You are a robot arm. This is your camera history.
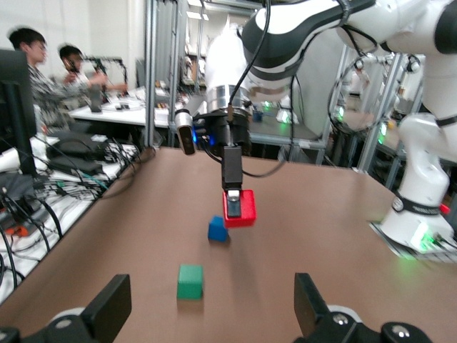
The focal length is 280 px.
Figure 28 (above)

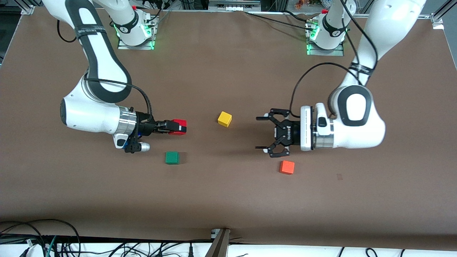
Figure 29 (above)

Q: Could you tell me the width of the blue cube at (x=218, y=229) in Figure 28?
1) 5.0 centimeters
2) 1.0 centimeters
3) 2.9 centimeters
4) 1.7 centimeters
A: 1)
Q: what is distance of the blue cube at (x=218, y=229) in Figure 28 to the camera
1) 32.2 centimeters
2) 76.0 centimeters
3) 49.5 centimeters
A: 2)
